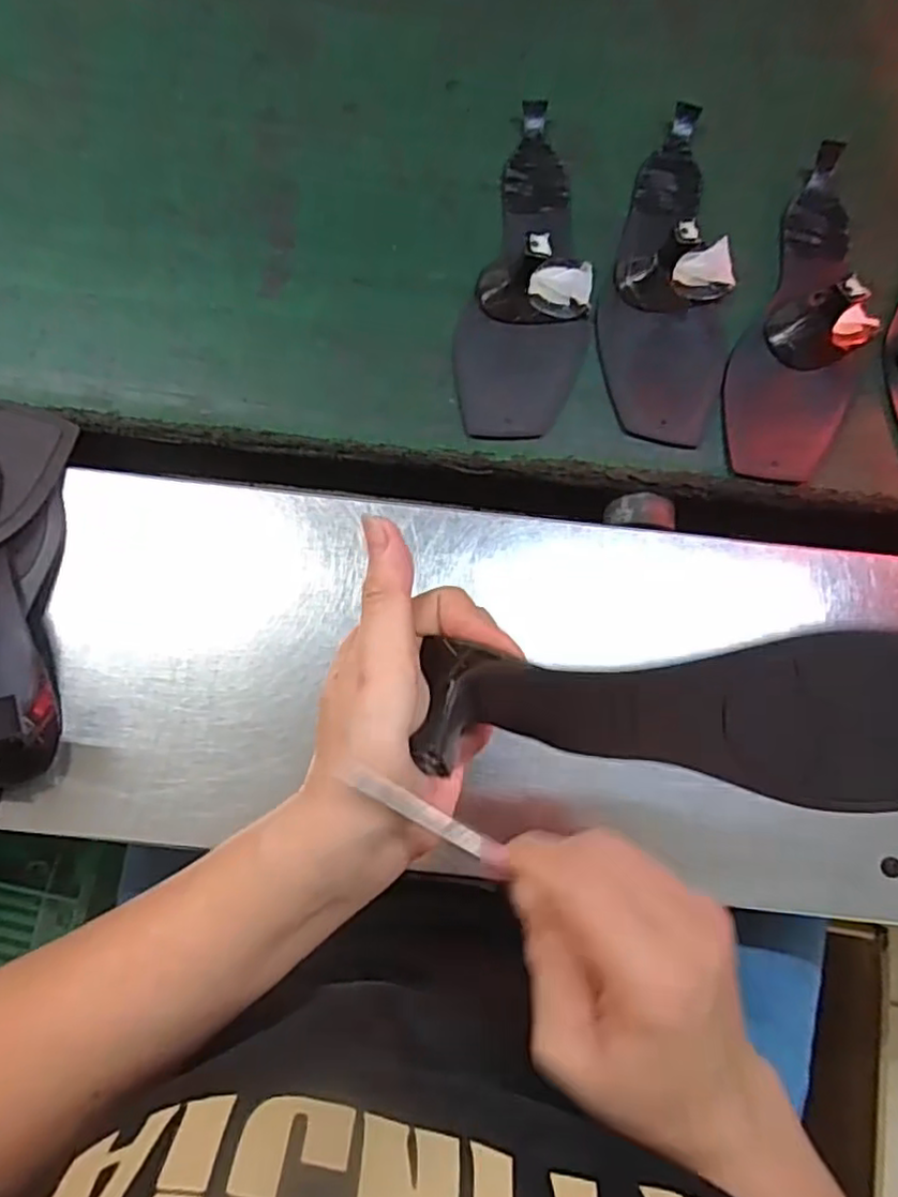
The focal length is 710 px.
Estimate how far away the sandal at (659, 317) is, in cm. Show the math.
Opposite edges: (691, 104), (647, 441)
Physical size ≈ 21.0 cm
Size in the image = √((691 − 647)² + (441 − 104)²) = 340 px
Depth = focal length × physical size ÷ size in the image = 710 × 21.0 ÷ 340 = 43.9 cm
